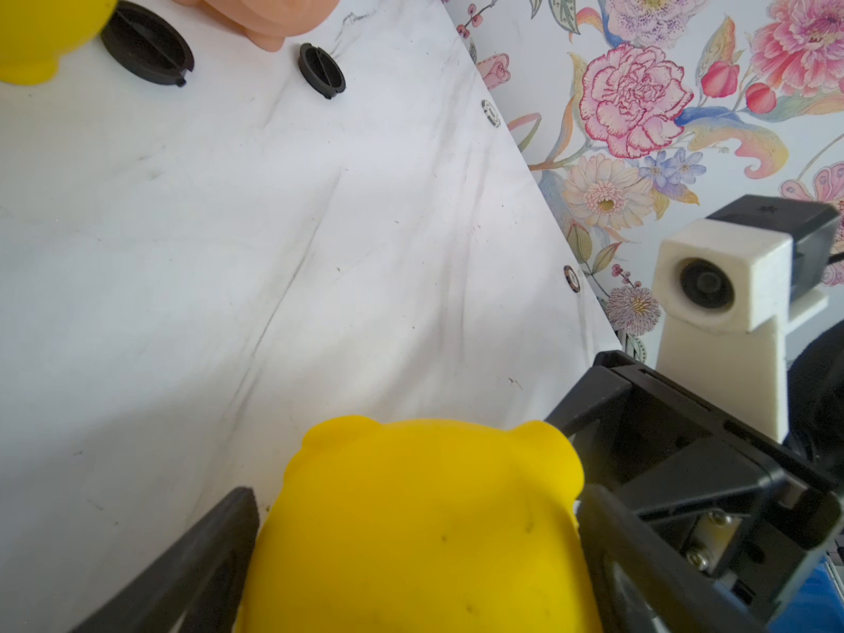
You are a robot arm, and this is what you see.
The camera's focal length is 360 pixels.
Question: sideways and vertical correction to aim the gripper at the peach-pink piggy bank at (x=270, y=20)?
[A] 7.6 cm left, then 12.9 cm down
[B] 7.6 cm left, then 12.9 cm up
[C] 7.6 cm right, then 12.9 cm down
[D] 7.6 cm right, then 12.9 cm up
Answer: [B] 7.6 cm left, then 12.9 cm up

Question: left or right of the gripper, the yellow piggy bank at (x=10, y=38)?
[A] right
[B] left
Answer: [B] left

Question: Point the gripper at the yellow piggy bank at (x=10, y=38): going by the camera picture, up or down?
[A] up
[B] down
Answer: [A] up

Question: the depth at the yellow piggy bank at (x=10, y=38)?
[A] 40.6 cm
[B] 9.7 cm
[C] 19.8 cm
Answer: [B] 9.7 cm

